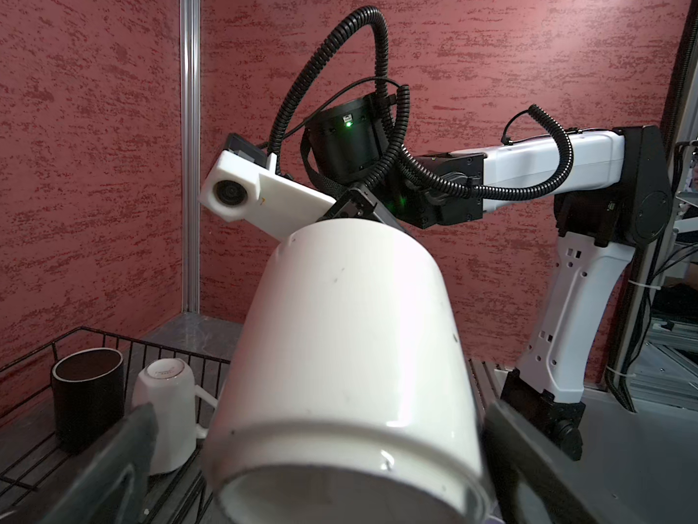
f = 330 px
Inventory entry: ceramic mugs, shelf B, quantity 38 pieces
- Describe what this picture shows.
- A white cup-like object is held up close to the camera, with a black and white robot arm behind it and a wire rack holding a dark cup and a white mug to the left, all in front of reddish walls.
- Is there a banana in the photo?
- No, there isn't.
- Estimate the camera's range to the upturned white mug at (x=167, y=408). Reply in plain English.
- I'd say 15.9 in.
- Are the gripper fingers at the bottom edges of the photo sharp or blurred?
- The gripper fingers look blurred.
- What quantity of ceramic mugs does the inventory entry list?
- The entry lists 38 pieces.
